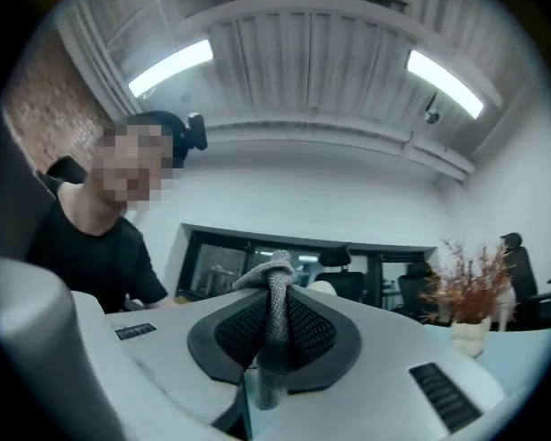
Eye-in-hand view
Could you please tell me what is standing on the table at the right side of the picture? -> It is a pale pot or vase holding a reddish-brown, dried-looking plant.
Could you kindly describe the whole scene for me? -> This is a fisheye view of an indoor workspace with white walls, a brick section on the left and two bright strip lights on the ceiling. A person wearing a black short-sleeved top and something dark on their head is at the left, and their face is pixelated. In front, black gripper fingers pinch a grey fabric, with dark office chairs and dark-framed windows in the background.
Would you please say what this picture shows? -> It shows a wide-angle view from a gripper holding a grey piece of fabric in an office-like room, with a person in a dark top seated on the left.
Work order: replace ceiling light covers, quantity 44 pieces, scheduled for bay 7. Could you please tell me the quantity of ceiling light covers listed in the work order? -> The work order lists 44 pieces.
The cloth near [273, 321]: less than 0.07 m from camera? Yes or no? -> no
